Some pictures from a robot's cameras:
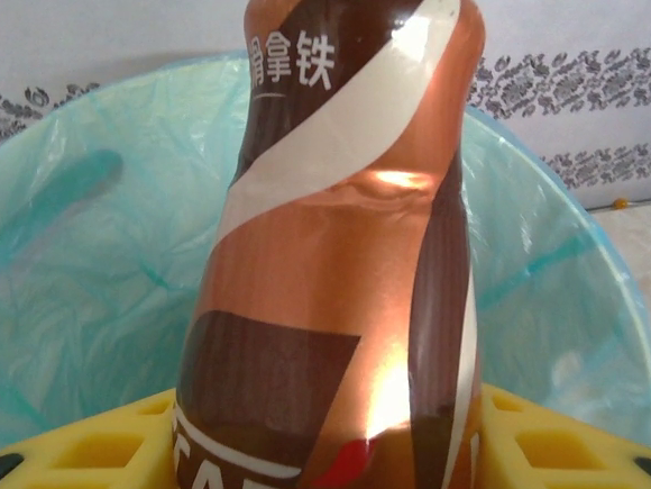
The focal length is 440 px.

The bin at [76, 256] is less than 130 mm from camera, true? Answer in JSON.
{"estimate": false}

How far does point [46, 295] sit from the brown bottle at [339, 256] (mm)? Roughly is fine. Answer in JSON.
{"estimate_mm": 198}

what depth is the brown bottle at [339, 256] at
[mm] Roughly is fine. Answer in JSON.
{"estimate_mm": 64}

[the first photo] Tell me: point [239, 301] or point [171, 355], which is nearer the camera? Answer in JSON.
{"estimate": "point [239, 301]"}

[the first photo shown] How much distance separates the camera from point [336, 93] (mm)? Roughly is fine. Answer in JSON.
{"estimate_mm": 67}

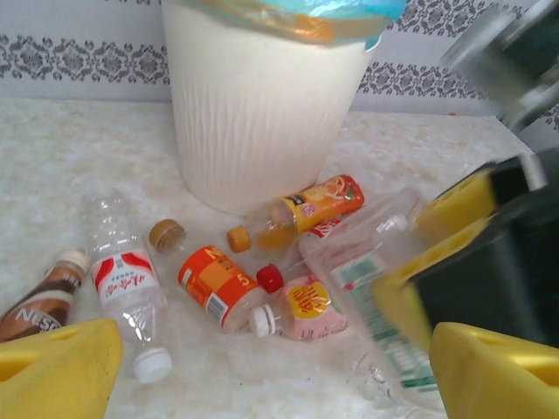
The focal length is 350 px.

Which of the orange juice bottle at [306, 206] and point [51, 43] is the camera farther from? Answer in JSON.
{"estimate": "point [51, 43]"}

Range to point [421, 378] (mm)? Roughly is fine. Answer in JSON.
{"estimate_mm": 161}

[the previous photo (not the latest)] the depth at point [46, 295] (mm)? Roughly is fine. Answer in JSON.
{"estimate_mm": 207}

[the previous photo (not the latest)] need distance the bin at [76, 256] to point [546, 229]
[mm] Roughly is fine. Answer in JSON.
{"estimate_mm": 230}

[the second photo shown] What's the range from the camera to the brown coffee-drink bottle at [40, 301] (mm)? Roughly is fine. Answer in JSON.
{"estimate_mm": 313}

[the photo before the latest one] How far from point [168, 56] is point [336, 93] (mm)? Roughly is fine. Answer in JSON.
{"estimate_mm": 268}

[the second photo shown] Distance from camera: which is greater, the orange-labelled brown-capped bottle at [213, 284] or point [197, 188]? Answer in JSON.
{"estimate": "point [197, 188]"}

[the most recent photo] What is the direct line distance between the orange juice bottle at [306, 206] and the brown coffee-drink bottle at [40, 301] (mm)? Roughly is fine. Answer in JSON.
{"estimate_mm": 303}

